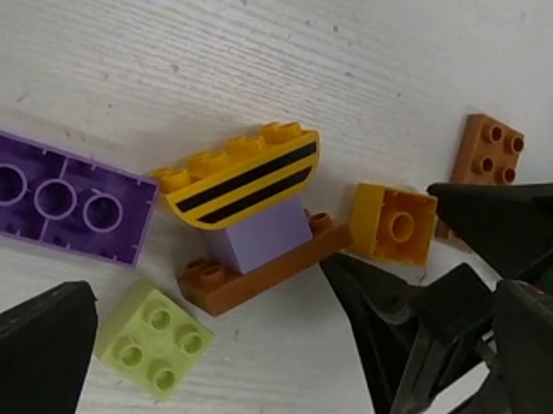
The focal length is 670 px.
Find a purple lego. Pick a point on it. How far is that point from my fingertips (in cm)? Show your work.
Where the fingertips would meet: at (289, 296), depth ~ 14.9 cm
Purple lego: at (19, 188), depth ~ 21.5 cm
Forward = object depth - fingertip depth = 21.5 - 14.9 = 6.6 cm
Right of the fingertips ~ -8.9 cm
Down from the fingertips ~ -2.7 cm
Distance = sqrt(forward**2 + right**2 + down**2) = sqrt(6.6**2 + (-8.9)**2 + (-2.7)**2) = 11.4 cm
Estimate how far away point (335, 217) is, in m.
0.30
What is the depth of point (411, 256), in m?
0.30
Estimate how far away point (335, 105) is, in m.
0.29
